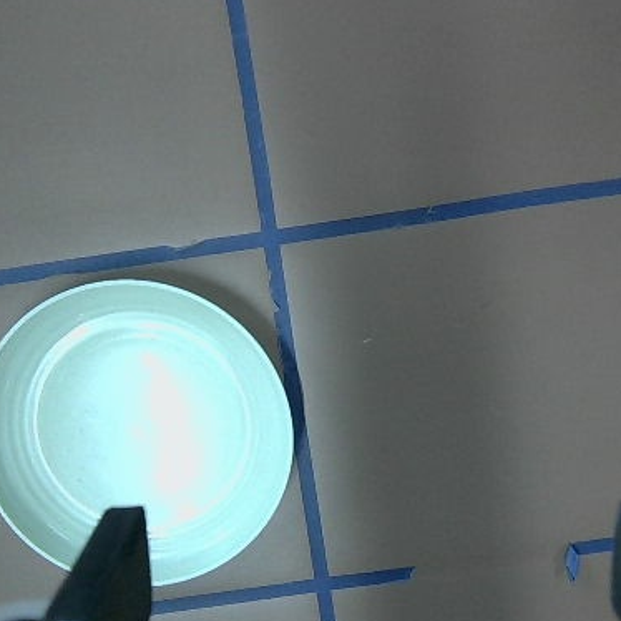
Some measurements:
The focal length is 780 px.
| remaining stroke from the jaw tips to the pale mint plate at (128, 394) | 325mm |
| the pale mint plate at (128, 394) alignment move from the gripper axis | left by 143mm, down by 66mm |
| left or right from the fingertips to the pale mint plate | left |
